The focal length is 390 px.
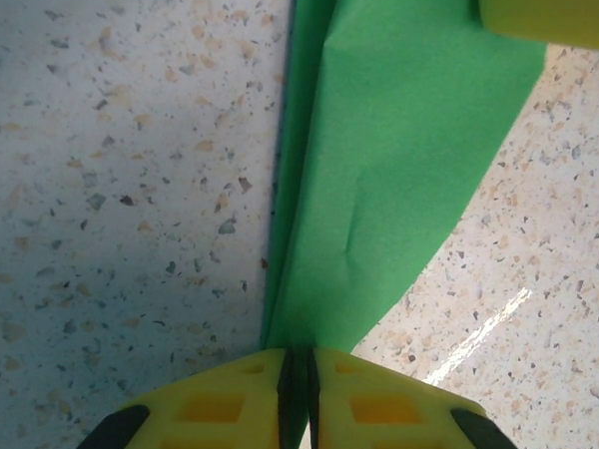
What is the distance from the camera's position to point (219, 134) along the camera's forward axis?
3.18 inches

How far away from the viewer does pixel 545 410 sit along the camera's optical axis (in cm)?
12.3

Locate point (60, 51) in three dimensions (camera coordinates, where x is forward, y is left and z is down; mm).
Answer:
(70, 44, -32)

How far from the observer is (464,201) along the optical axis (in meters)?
0.10

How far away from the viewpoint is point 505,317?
0.367ft

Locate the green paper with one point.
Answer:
[393, 165]

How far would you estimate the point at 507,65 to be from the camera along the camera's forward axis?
0.09 metres

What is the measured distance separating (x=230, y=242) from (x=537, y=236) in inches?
3.40

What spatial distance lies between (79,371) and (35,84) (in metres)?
0.06

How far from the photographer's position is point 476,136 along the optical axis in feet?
0.31

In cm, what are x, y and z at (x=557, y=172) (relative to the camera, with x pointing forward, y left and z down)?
(10.8, -7.2, -1.5)

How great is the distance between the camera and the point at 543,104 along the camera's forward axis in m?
0.10

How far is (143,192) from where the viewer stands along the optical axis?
78 millimetres

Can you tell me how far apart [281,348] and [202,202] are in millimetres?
37

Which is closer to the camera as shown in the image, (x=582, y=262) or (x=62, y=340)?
(x=62, y=340)

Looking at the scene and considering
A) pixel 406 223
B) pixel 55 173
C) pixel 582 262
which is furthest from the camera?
pixel 582 262

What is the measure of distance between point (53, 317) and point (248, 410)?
0.04 metres

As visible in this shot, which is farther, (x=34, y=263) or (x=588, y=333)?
(x=588, y=333)
